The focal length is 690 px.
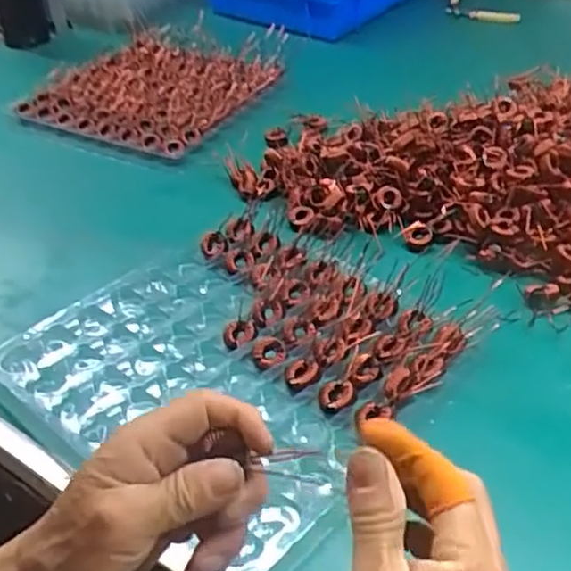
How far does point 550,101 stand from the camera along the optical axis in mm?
753

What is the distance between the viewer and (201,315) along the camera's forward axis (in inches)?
22.83

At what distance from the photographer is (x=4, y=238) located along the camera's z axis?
66.8 cm

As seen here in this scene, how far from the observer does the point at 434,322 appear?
545 millimetres

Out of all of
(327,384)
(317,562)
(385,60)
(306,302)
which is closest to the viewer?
(317,562)

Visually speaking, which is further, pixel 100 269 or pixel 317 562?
pixel 100 269

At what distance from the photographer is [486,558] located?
0.267m

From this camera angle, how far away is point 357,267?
23.56 inches

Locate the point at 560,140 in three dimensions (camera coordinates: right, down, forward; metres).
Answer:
(0.266, -0.140, 0.660)

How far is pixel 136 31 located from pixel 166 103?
6.36 inches

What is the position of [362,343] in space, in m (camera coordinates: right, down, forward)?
(0.060, 0.046, 0.535)

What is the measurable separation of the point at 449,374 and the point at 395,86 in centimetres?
70.9

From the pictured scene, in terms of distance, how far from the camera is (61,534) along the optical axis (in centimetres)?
30.4

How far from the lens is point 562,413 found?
0.498 m

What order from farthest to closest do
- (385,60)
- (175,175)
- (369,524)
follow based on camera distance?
(385,60)
(175,175)
(369,524)

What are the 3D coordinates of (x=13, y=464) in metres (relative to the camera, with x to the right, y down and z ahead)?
(-0.185, 0.122, 0.471)

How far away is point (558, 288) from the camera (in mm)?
596

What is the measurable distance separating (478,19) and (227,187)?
655 mm

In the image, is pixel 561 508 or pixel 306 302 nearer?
pixel 561 508

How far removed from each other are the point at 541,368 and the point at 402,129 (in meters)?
0.322

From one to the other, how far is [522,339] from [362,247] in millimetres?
162

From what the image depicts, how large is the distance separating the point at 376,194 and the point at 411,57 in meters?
0.526

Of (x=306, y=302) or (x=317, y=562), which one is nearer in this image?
(x=317, y=562)
